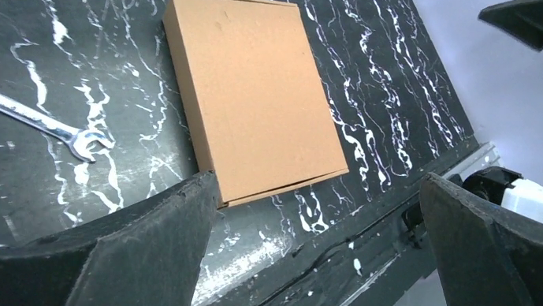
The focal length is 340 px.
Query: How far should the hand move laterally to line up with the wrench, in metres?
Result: left 0.254
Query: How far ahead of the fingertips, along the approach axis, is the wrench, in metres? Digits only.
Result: 0.142
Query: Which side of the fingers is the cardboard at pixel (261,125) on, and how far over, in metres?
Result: left 0.073
